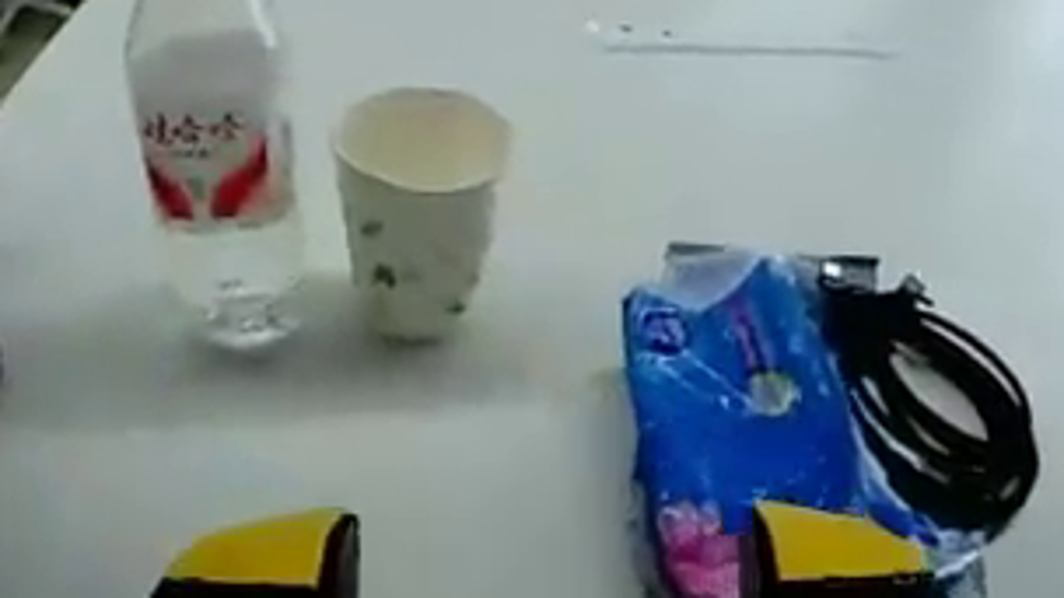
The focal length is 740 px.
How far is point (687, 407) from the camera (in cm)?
22.9
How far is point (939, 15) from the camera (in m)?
0.776
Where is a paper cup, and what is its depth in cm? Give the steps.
Location: (414, 148)
Endpoints: (421, 89), (421, 340)
Span in pixels = 340 - 89 = 251 px
True span: about 9.7 cm
Depth = focal length * true span / span in pixels = 740 * 9.7 / 251 = 28.6 cm
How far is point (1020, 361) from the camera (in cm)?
29.5
